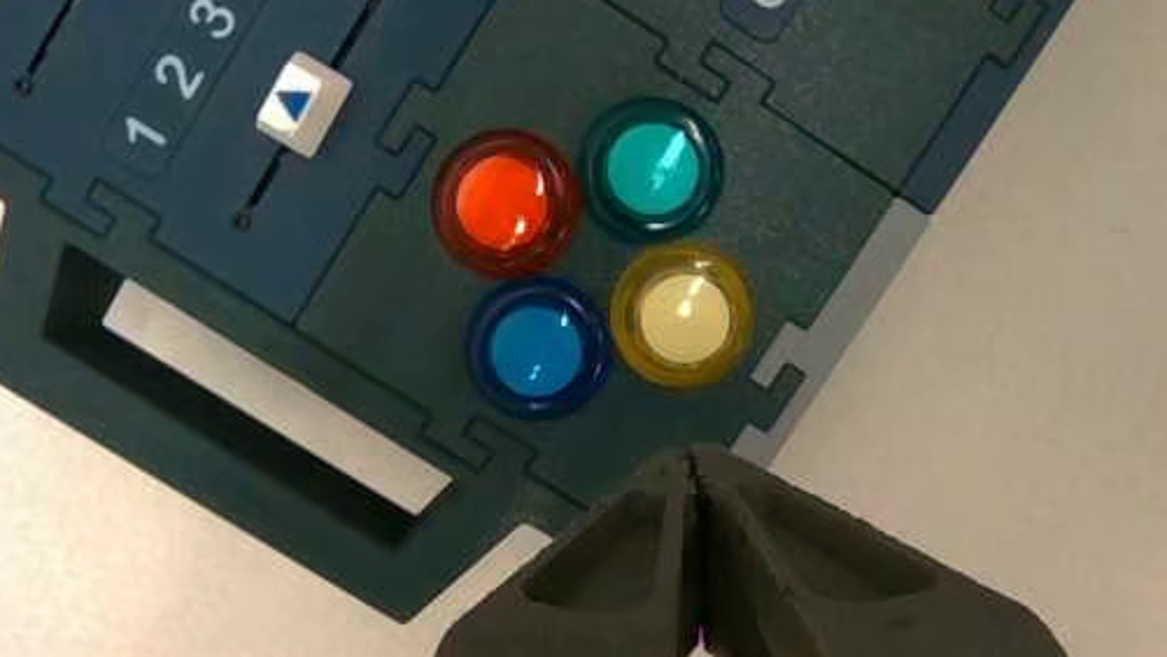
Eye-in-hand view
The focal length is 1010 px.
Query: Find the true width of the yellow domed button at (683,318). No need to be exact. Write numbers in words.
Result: Three centimetres
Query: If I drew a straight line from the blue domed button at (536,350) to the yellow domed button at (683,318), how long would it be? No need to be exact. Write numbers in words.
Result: Three centimetres
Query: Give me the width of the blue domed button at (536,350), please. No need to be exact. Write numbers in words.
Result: Three centimetres
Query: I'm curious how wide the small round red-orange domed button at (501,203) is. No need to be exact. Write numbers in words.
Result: Three centimetres
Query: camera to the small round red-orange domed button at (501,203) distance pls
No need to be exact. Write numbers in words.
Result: Twenty-two centimetres
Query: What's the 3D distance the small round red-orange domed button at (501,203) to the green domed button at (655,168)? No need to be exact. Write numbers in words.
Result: Three centimetres
